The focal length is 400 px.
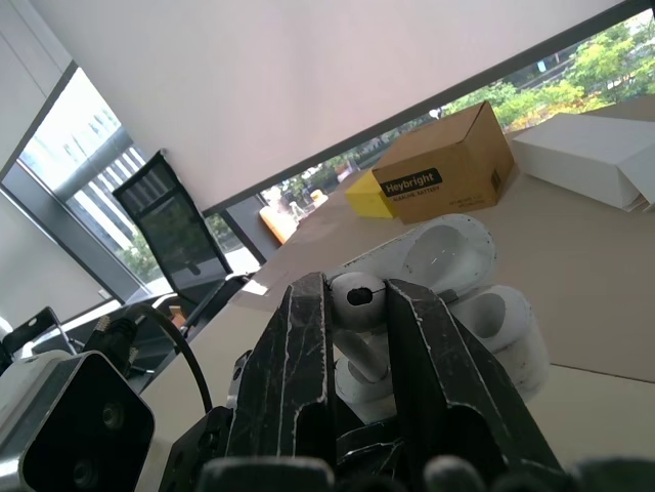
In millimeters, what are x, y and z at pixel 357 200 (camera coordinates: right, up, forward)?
(44, 73, 627)

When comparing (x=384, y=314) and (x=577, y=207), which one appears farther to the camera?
(x=577, y=207)

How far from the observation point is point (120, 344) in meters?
0.151

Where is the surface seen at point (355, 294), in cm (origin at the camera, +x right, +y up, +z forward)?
(0.6, -1.1, 9.5)

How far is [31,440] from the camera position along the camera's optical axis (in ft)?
0.317

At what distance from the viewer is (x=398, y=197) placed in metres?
0.516

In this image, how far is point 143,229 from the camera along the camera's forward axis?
1.478 m

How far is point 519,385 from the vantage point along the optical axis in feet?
0.312

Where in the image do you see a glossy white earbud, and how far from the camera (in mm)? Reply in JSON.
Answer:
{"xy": [357, 297], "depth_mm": 95}

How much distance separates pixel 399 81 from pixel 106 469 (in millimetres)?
842

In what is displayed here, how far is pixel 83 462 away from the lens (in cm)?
10.7

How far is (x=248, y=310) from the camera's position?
0.629 meters

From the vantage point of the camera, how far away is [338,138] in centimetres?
97.2

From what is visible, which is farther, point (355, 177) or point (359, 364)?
point (355, 177)

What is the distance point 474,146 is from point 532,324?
1.255ft

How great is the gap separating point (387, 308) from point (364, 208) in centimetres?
53.8

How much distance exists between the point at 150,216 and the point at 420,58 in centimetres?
106.3

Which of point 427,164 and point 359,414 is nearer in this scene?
point 359,414
